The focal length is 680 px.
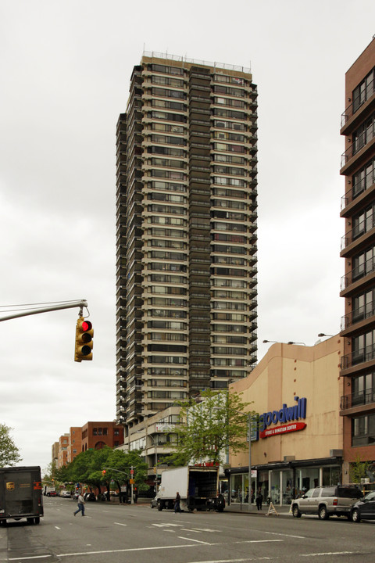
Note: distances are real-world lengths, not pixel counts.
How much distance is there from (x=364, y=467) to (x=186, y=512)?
14.8 meters

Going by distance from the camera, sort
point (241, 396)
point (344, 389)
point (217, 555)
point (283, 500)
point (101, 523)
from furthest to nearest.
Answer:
point (241, 396)
point (283, 500)
point (344, 389)
point (101, 523)
point (217, 555)

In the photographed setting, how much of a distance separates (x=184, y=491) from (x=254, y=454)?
59.9 ft

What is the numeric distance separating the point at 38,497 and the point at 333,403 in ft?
82.8

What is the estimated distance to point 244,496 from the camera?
71.8 meters

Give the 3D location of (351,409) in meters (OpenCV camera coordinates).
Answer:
(11.91, 9.25, 49.22)

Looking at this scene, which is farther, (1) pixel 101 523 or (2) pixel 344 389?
(2) pixel 344 389

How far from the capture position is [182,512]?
52.6 m

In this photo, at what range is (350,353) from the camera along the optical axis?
51.7m

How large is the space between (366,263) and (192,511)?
2323 cm

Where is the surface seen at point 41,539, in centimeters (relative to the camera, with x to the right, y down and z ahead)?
(-566, 995, 2628)

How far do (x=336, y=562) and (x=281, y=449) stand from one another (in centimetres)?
4683

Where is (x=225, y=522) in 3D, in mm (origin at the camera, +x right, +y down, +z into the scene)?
(1842, 11714, 33031)

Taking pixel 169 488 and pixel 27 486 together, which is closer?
pixel 27 486

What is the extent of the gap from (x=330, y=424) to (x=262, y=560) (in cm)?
3781

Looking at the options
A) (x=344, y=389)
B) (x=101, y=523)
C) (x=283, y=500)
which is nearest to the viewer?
(x=101, y=523)

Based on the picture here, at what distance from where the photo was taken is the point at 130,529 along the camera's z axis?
29125mm

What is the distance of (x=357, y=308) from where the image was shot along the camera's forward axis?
52.5m

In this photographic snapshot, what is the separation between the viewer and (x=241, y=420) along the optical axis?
67125 mm

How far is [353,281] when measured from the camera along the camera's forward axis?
53.8 meters

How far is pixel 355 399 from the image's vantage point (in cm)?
5034

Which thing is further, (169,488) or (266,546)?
(169,488)

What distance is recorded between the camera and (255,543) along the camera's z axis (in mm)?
21078
